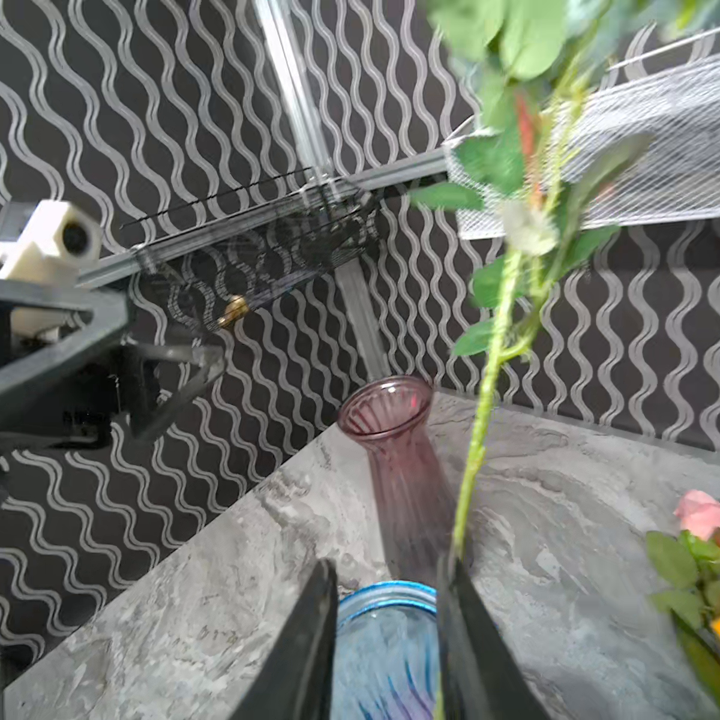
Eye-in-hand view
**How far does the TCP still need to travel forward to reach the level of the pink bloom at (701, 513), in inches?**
around 9.1in

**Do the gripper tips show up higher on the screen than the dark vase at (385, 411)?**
no

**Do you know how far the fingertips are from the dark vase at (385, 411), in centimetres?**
around 33.6cm

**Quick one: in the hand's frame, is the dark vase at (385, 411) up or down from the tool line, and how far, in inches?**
down: 6.1in

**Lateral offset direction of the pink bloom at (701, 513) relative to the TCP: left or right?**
right

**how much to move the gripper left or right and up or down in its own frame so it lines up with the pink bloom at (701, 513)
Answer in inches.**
right: 12.1in and down: 8.8in

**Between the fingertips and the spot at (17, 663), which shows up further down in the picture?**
the spot at (17, 663)

